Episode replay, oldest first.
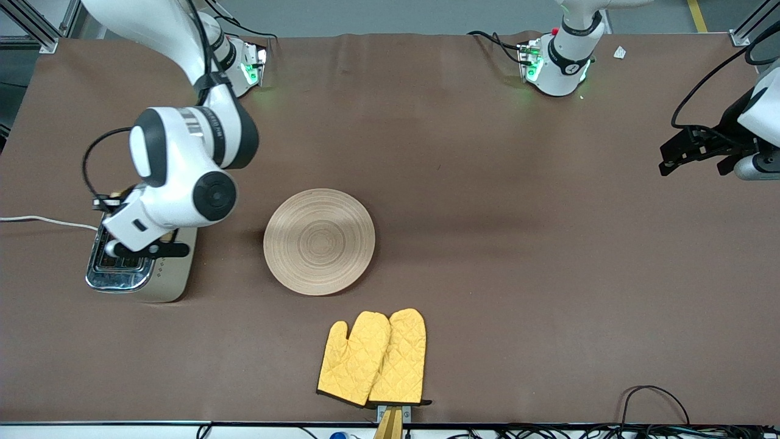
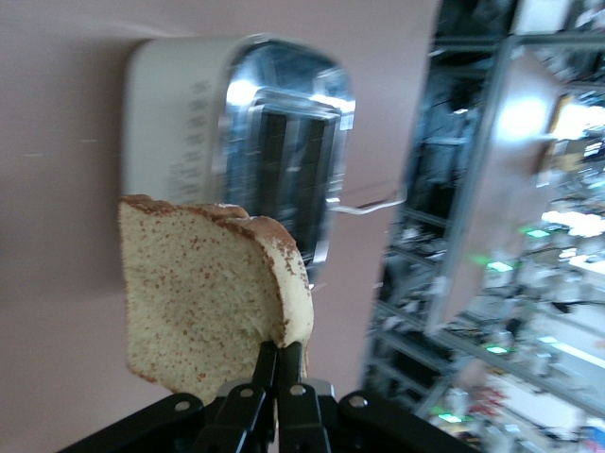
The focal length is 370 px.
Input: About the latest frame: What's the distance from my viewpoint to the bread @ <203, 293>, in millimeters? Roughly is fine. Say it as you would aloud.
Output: one hundred sixty-six millimetres
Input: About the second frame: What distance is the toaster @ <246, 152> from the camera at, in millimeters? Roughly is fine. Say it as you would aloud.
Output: two hundred seventy-nine millimetres
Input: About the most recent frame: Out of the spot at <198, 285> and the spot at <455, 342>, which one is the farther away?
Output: the spot at <455, 342>
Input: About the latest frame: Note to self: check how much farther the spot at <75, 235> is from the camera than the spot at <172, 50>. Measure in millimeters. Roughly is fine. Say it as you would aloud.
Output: sixty-eight millimetres
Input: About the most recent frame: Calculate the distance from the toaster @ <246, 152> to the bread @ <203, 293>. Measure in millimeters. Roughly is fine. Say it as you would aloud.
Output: one hundred forty-three millimetres
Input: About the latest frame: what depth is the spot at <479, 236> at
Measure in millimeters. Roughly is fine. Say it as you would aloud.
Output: one thousand six hundred three millimetres
